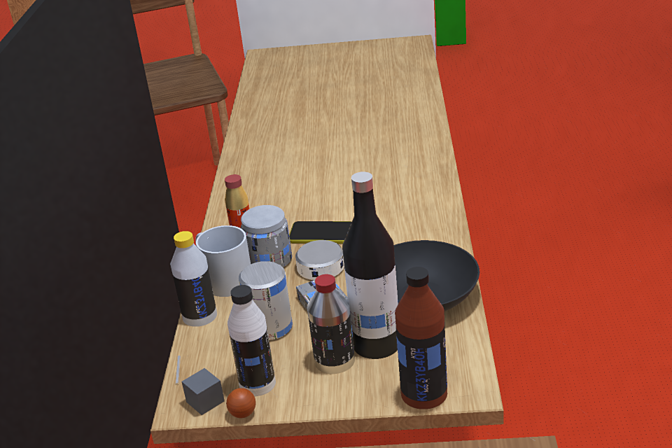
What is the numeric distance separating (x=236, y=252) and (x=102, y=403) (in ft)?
2.32

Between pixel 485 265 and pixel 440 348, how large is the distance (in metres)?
1.71

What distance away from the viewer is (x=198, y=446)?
243.2 cm

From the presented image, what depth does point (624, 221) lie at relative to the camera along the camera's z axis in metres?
3.13

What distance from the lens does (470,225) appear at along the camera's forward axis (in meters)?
3.20

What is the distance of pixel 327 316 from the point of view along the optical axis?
1.39 meters

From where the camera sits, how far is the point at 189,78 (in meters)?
3.31

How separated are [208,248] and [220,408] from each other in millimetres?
358

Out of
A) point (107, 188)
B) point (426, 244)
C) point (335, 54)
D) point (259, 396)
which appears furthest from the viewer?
point (335, 54)

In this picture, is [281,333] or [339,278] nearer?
[281,333]

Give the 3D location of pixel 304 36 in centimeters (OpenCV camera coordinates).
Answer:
(-8.5, -51.6, 260.9)

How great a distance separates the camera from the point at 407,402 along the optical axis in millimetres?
1372

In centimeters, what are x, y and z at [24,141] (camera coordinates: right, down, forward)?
(-57.9, -15.4, 176.6)

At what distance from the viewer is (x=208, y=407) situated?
1.40 meters

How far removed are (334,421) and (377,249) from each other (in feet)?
0.84

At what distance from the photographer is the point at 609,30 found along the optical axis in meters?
4.54

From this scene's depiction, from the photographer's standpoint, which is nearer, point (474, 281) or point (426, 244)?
point (474, 281)
